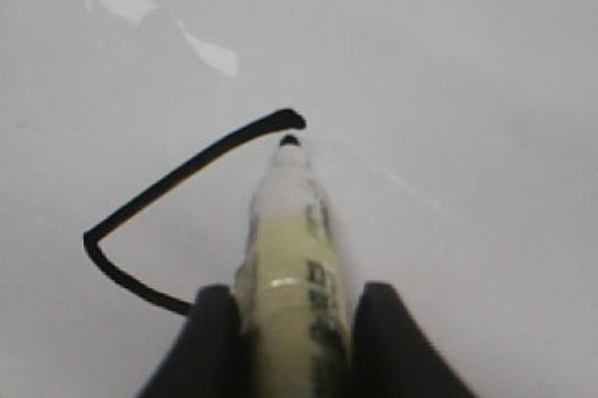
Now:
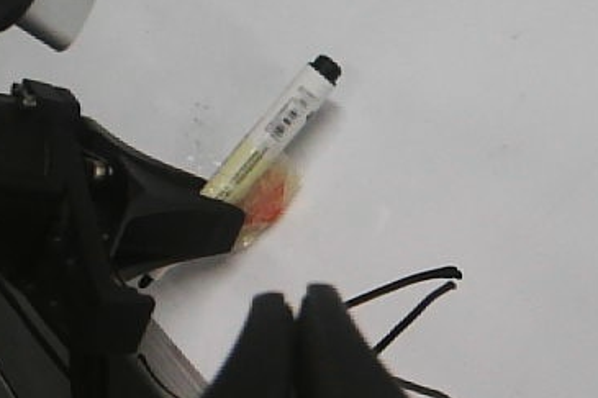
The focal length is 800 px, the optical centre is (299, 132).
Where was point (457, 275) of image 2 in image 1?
[298, 123]
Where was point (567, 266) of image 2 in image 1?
[484, 64]
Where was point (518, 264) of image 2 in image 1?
[399, 79]
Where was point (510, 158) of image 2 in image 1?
out of view
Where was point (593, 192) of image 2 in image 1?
out of view
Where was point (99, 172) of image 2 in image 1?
out of view
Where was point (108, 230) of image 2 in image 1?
out of view
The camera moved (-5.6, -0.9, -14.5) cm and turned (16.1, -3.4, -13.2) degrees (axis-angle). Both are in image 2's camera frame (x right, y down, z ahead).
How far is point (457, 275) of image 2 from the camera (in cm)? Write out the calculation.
Match in image 1: (298, 123)
Lens distortion: small
Corrected for the turn = (298, 123) rotated by (-16.1, 3.4, 13.2) degrees = (322, 357)
Shift in x = 322 - 457 = -135 px
Pixels from centre = 322 - 299 = 23 px
Depth = (focal length * move right - pixels from centre * move ahead) / shift = (800 * (-5.6) - 23 * (-14.5)) / (-135) = (-4480 - (-333.5)) / (-135) = -4146.5 / (-135) = 30.7 cm
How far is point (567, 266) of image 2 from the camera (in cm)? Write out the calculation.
Match in image 1: (484, 64)
Lens distortion: small
Corrected for the turn = (484, 64) rotated by (-16.1, 3.4, 13.2) degrees = (524, 342)
Shift in y = 342 - 266 = 76 px
Pixels from centre = 342 - 132 = 210 px
Depth = (focal length * move down - pixels from centre * move ahead) / shift = (800 * (-0.9) - 210 * (-14.5)) / 76 = (-720 - (-3045)) / 76 = 2325 / 76 = 30.6 cm
